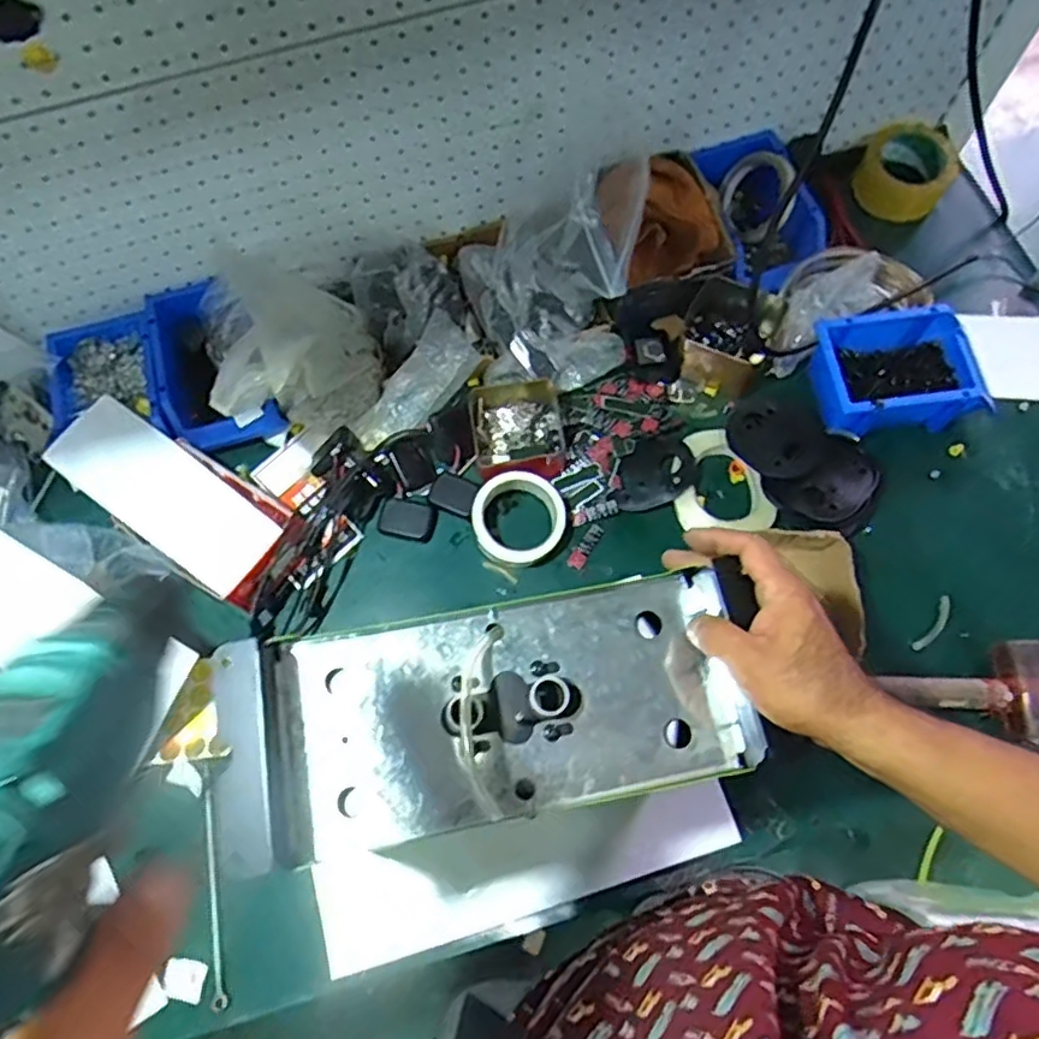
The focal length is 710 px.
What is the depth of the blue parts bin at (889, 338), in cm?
77.4
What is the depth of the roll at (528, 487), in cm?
75.6
